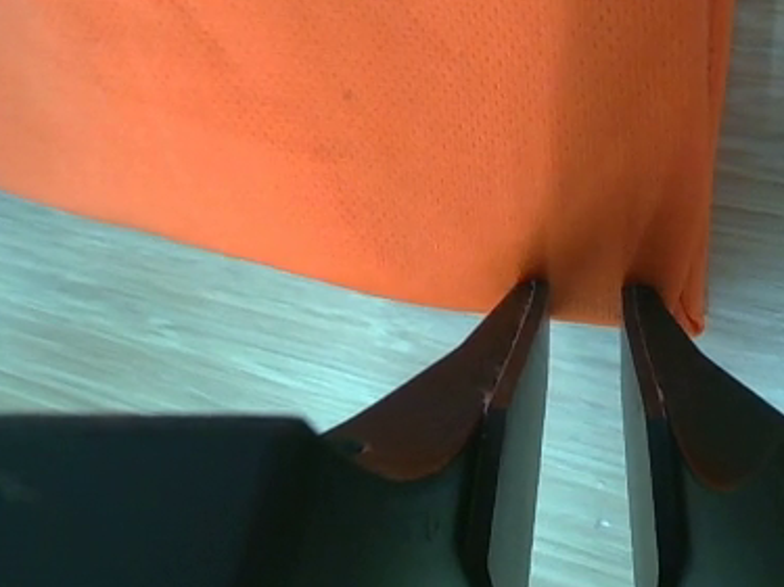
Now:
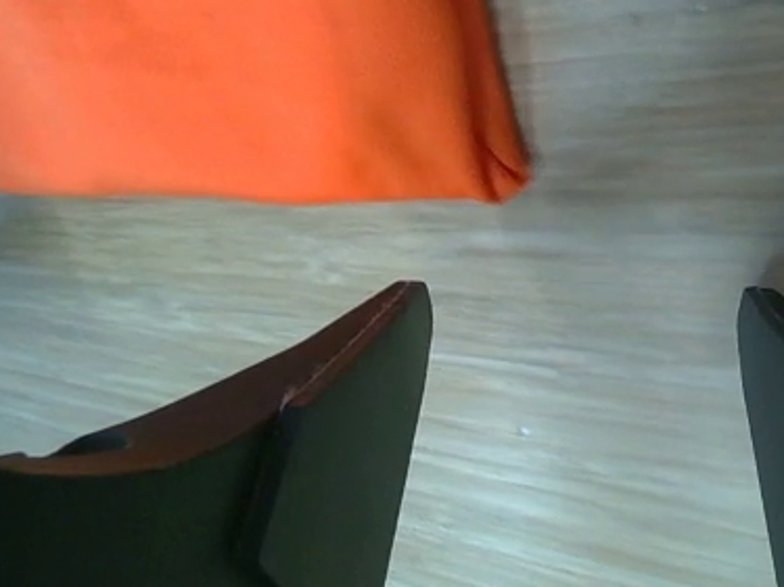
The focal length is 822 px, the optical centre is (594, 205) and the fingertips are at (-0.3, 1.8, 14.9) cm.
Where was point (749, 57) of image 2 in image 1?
out of view
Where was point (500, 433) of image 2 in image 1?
[576, 521]
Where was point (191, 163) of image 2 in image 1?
[280, 239]
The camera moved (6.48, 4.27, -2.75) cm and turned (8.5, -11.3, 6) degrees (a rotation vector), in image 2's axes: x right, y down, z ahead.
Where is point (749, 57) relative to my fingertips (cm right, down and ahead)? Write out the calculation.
Match in image 1: out of view, so can't triangulate
Estimated depth ~ 13.2 cm
Right of the camera = (x - centre x) * depth / focal length = (749 - 594) * 13.2 / 822 = 2.5 cm
Down from the camera = (y - centre y) * depth / focal length = (57 - 205) * 13.2 / 822 = -2.4 cm
From the fingertips = (right, down, depth) - fingertips = (2.5, -2.4, 13.2) - (-0.3, 1.8, 14.9) = (2.8, -4.2, -1.7) cm
Would the fingertips close on that exact spot? no
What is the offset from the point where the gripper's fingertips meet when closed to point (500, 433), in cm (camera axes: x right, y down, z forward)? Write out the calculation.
Match in image 1: (576, 521)
Lens distortion: small
Corrected for the turn = (576, 521) rotated by (-8.5, 11.3, -6) degrees = (788, 670)
Disparity in x = 788 - 500 = 288 px
Pixels from centre = 788 - 594 = 194 px
Depth = (focal length * move right - pixels from centre * move ahead) / disparity = (822 * 6.48 - 194 * (-2.75)) / 288 = (5326.56 - (-533.5)) / 288 = 5860.06 / 288 = 20.3 cm
Right of the camera = (x - centre x) * depth / focal length = (500 - 594) * 20.3 / 822 = -2.3 cm
Down from the camera = (y - centre y) * depth / focal length = (433 - 205) * 20.3 / 822 = 5.6 cm
From the fingertips = (right, down, depth) - fingertips = (-2.3, 5.6, 20.3) - (-0.3, 1.8, 14.9) = (-2.0, 3.8, 5.4) cm
Would the fingertips close on that exact spot? no
